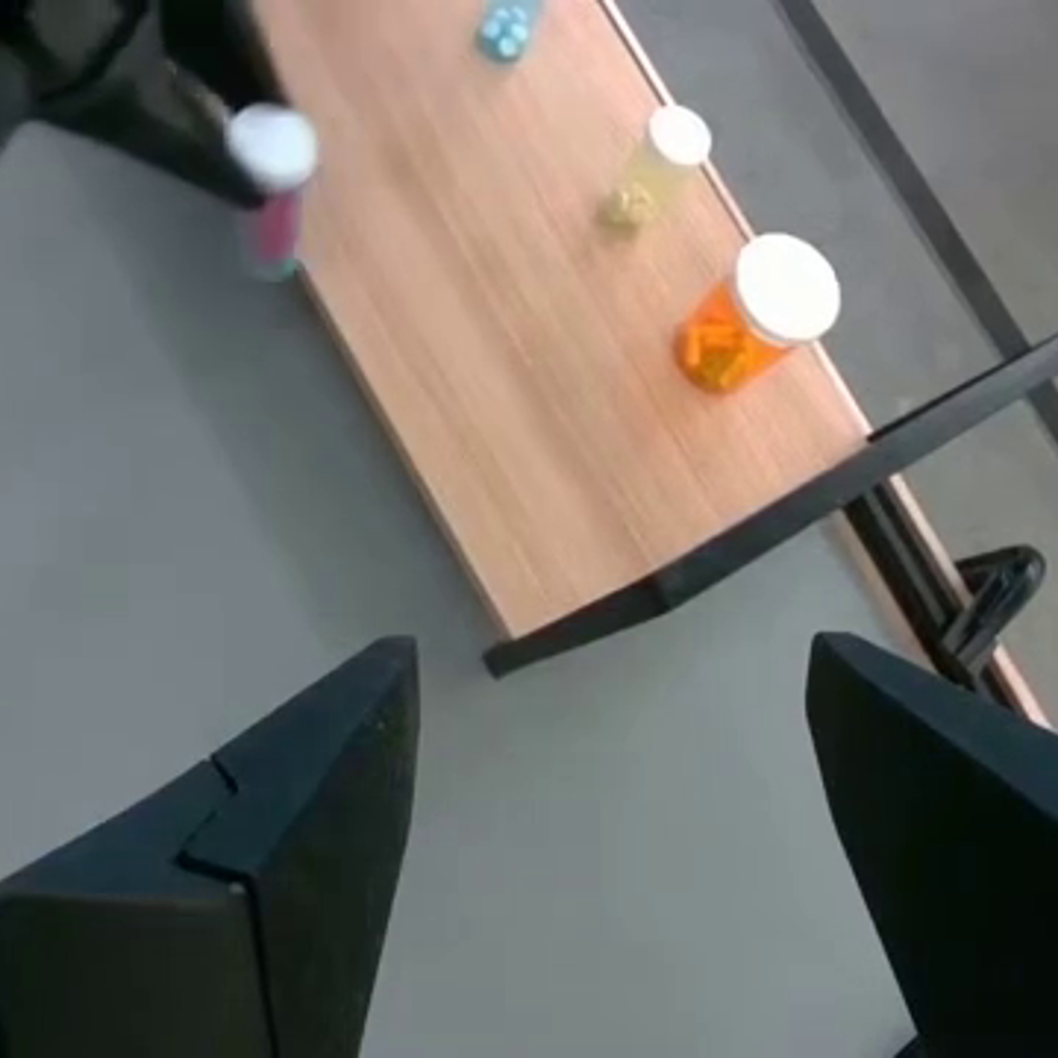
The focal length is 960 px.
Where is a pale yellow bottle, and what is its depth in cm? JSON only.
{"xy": [674, 151], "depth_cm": 37.3}
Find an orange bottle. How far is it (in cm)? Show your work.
Location: (765, 312)
Edge pixels: (693, 382), (818, 257)
Size in the image = √((818 - 693)² + (382 - 257)²) = 177 px
Actual size ≈ 7.3 cm
Depth = focal length × actual size / size in the image = 960 × 7.3 / 177 = 39.6 cm
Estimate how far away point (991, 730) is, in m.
0.079
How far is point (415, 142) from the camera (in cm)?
41.0
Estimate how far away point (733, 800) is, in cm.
42.4
